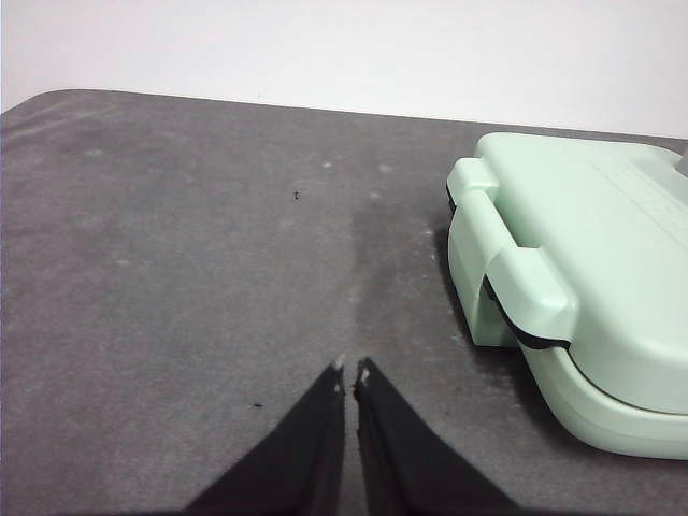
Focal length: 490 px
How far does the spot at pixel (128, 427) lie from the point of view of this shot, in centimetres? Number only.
23.8
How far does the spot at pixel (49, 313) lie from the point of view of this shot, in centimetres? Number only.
29.8
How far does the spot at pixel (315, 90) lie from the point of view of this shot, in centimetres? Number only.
68.3
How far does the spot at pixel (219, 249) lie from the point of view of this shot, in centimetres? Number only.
37.1
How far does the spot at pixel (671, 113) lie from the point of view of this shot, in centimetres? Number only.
71.9
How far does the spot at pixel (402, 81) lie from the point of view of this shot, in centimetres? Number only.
68.1
